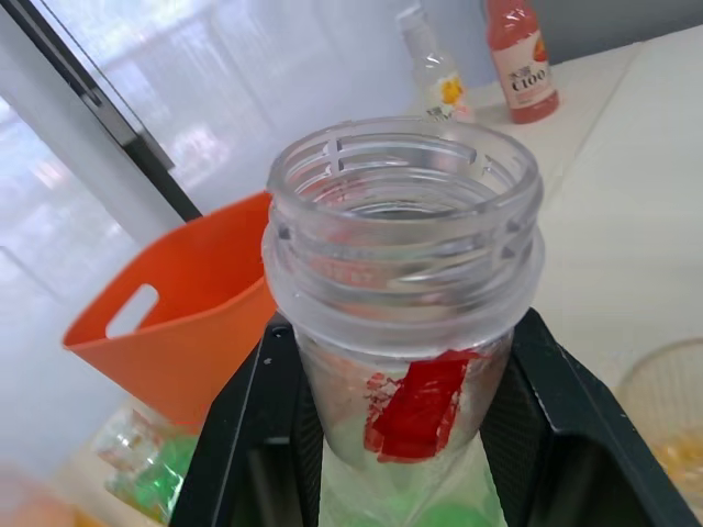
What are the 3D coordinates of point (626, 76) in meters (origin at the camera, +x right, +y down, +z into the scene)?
(0.356, -0.240, 0.548)

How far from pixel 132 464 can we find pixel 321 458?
0.258 metres

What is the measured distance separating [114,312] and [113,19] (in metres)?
0.467

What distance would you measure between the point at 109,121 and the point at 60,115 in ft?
0.202

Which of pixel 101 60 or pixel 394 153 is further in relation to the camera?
pixel 101 60

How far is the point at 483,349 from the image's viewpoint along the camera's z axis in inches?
2.33

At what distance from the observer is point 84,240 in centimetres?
60.9

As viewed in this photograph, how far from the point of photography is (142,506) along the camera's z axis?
0.264m

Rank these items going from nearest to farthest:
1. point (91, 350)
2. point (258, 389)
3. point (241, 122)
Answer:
point (258, 389) < point (91, 350) < point (241, 122)

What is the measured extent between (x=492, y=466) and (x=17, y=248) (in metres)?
0.675

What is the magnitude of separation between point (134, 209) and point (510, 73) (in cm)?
56.5

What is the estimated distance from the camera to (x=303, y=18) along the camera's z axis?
83.6cm

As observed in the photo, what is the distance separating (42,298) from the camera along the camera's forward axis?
0.579 meters

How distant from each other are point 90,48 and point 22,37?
0.077 m

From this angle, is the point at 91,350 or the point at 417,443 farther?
the point at 91,350

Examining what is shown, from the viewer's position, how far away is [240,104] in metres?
0.761

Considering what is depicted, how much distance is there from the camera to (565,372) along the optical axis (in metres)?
0.062

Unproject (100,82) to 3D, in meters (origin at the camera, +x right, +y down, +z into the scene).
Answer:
(-0.356, -0.255, 0.605)

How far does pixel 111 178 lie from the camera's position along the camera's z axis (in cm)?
62.6

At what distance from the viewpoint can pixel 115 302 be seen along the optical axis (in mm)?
409

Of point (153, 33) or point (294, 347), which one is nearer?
point (294, 347)

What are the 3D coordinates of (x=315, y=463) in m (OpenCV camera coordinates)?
(-0.006, 0.032, 0.067)

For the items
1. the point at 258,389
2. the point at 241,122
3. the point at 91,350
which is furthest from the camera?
the point at 241,122
